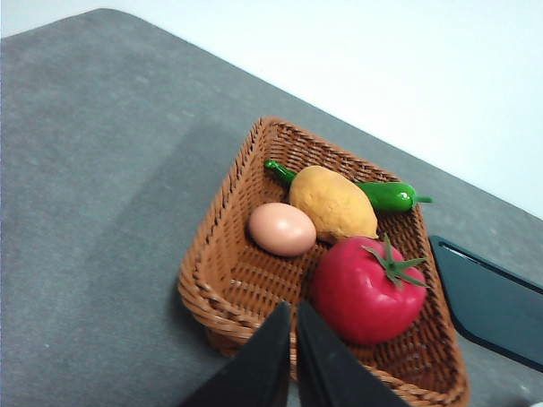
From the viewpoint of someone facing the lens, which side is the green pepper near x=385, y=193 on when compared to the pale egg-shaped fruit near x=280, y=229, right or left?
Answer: left
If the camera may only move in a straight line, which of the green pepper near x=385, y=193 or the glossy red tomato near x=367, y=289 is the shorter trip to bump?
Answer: the glossy red tomato
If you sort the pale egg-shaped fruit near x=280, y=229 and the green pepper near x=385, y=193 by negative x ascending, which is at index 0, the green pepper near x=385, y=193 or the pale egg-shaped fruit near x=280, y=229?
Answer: the green pepper
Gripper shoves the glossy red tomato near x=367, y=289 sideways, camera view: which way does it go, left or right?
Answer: right
